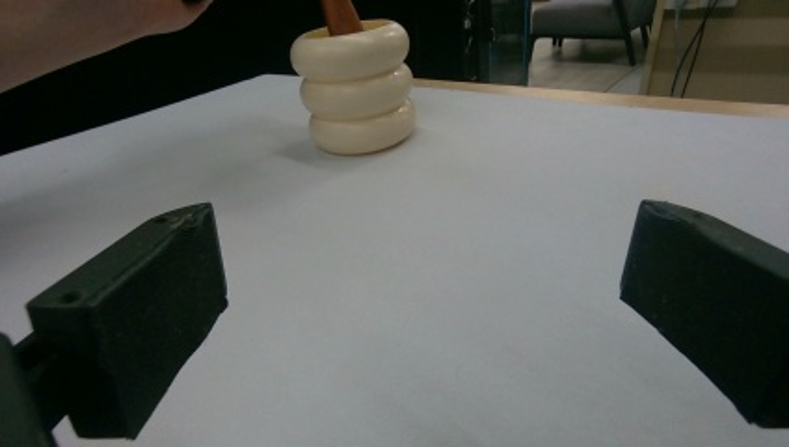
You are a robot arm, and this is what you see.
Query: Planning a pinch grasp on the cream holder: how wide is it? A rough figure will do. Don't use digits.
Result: ten centimetres
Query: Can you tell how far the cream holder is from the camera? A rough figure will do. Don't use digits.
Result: thirty-two centimetres
